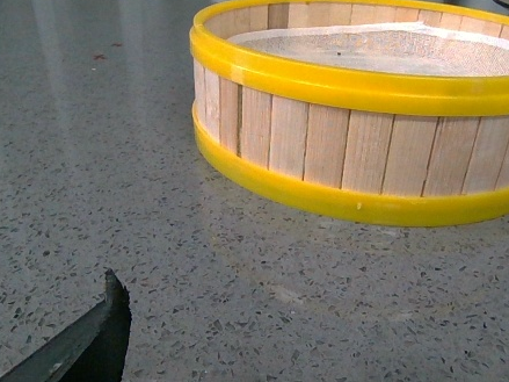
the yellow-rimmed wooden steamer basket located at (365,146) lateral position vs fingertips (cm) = right: 3
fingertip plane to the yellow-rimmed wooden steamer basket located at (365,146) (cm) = 11
